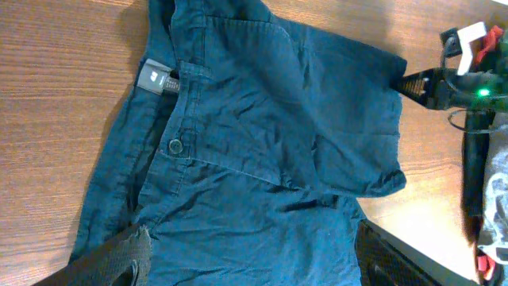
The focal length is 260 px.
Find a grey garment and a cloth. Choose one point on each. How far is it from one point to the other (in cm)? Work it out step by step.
Grey garment: pixel (493, 241), depth ≈ 63.6 cm
Cloth: pixel (240, 161), depth ≈ 35.4 cm
Offset in the image plane ≈ 65.0 cm
Depth offset = 63.6 - 35.4 = 28.2 cm
Straight-line distance = sqrt(offset in the image plane^2 + depth offset^2) = sqrt(65.0^2 + 28.2^2) = 70.9 cm
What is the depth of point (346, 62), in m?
0.449
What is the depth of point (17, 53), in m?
0.255
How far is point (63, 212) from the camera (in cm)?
27.5
